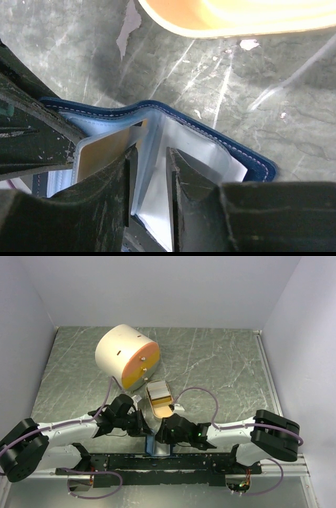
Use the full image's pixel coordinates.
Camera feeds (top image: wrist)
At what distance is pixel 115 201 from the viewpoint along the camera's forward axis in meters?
0.095

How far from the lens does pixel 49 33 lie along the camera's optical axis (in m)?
0.211

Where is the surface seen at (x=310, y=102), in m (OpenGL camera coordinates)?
(0.063, 0.011, -0.103)

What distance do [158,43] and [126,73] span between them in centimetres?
3.6

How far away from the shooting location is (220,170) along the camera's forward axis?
0.129m

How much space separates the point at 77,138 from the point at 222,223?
98 mm

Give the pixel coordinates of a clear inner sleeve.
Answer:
(197, 155)

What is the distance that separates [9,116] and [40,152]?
0.075ft

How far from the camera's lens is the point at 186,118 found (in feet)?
0.463

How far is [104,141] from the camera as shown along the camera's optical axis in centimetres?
11.6

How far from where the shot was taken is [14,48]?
260 millimetres

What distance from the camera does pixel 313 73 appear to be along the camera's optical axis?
100 millimetres

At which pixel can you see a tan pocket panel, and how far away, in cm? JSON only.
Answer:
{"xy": [101, 151], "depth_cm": 11.8}

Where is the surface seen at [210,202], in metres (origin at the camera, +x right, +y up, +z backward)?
(0.008, -0.014, -0.042)

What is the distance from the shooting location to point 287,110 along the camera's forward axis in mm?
109

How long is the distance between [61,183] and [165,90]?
0.084m

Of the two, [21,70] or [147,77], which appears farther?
[147,77]

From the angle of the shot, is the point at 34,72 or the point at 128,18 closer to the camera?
the point at 128,18
